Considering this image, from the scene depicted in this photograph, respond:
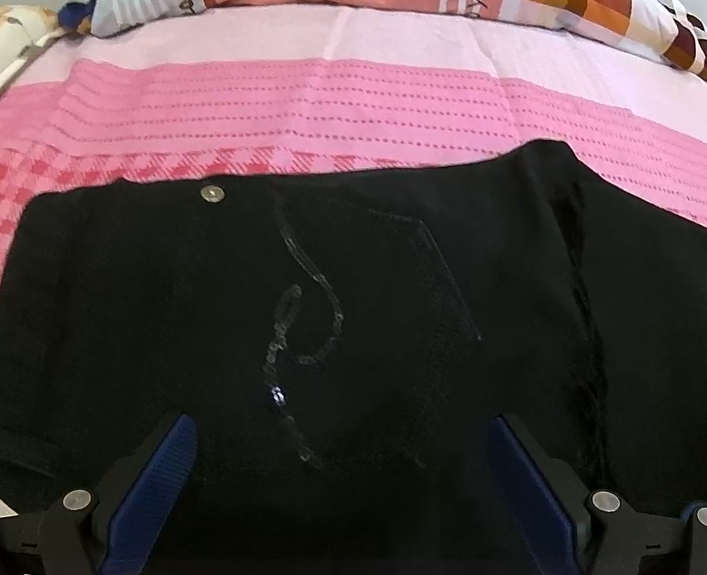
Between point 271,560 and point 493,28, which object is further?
point 493,28

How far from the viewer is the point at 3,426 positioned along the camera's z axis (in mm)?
112

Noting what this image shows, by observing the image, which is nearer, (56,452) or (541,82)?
(56,452)

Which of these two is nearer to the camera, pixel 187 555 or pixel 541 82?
pixel 187 555

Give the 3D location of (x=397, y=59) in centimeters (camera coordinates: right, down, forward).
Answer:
(4.0, -20.3, 32.2)

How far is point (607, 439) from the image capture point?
0.484 feet

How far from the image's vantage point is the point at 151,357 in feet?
0.461

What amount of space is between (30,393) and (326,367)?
0.407ft

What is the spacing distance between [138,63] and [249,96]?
0.163 meters

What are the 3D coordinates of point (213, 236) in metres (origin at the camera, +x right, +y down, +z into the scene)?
(-0.058, -0.021, 0.163)

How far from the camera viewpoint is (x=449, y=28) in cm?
36.8

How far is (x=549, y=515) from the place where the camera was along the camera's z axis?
0.069m

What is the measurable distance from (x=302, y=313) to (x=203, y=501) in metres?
0.080

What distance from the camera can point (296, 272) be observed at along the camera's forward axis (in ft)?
0.531

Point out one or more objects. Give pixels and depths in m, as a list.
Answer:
- pink striped bed sheet (338, 105): 0.276 m

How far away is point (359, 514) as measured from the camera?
12.9 cm

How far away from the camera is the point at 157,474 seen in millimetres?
84

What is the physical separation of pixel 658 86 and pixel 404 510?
55.5 centimetres
